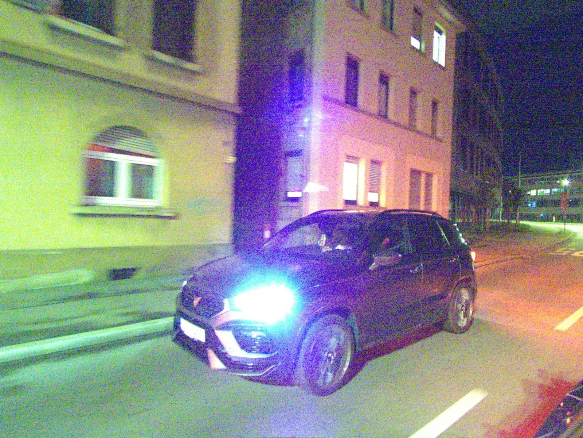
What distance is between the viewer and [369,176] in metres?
12.5

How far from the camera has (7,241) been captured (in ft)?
19.2

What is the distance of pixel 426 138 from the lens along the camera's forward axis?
1505 cm

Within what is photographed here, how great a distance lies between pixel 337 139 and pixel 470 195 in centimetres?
3415

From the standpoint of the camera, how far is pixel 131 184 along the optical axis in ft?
25.2

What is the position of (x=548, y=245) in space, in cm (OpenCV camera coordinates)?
(1277, 128, 1810)

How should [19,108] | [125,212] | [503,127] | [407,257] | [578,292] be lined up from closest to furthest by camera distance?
[407,257] → [19,108] → [125,212] → [578,292] → [503,127]

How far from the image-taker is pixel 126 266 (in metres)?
7.10

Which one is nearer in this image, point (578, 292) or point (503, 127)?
point (578, 292)

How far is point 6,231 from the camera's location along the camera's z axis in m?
5.84

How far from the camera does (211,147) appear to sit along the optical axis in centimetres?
833

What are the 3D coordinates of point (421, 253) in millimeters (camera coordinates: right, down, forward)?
(1534, 391, 4311)

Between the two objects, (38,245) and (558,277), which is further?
(558,277)

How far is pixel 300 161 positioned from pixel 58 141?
6.86 m

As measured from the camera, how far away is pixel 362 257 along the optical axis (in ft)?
16.3

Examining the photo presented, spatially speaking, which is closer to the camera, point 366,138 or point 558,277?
point 558,277

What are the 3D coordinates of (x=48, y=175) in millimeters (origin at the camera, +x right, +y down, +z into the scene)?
(-4202, -725, 6189)

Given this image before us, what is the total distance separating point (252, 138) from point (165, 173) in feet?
19.6

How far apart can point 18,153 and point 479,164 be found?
122ft

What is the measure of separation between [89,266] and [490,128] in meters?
43.1

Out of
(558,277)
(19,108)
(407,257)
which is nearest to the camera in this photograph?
(407,257)

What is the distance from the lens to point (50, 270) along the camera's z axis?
20.4 feet

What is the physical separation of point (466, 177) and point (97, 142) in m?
31.1
